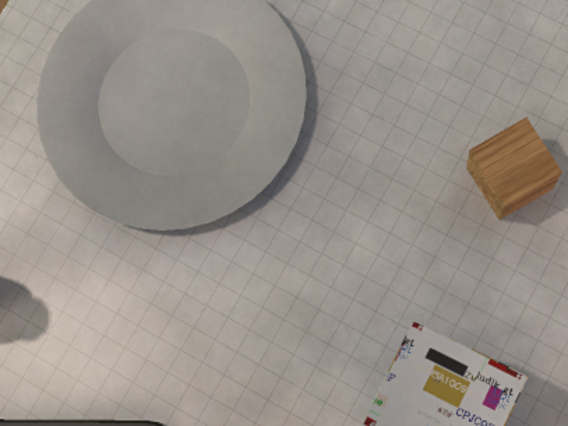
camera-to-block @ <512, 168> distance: 0.64 meters
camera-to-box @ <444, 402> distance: 0.54 meters
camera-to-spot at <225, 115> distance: 0.72 meters
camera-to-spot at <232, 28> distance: 0.73 meters
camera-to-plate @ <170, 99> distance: 0.73 meters
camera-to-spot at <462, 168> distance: 0.69 meters
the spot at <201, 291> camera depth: 0.69 meters
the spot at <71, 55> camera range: 0.74 meters
